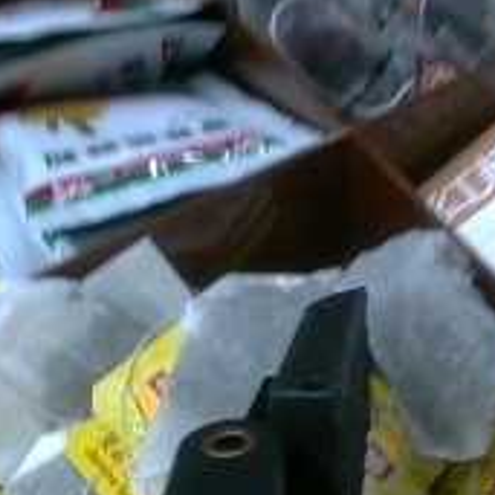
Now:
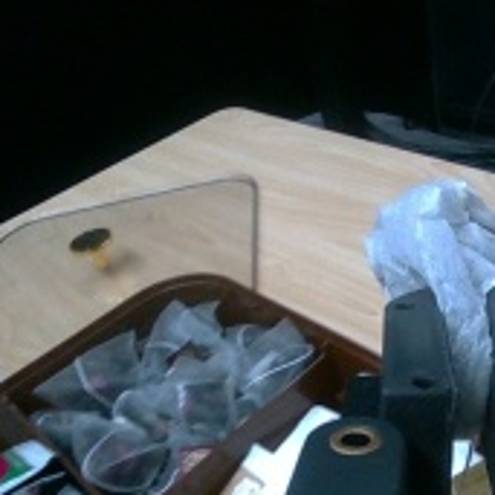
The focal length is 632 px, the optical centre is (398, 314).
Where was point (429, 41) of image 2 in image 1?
out of view
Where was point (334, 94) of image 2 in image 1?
out of view
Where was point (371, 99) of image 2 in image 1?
out of view
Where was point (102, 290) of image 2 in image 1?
out of view
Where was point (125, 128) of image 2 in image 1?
out of view
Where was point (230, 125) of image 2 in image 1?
out of view
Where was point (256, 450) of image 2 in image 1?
out of view
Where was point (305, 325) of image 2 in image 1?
out of view
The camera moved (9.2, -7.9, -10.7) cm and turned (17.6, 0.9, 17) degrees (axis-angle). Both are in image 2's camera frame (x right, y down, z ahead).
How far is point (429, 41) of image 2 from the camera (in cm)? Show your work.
Same point in image 1: out of view, so can't triangulate
Depth by eye ≈ 155.4 cm
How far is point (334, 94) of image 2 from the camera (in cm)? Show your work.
Same point in image 1: out of view, so can't triangulate
Depth by eye ≈ 172.2 cm
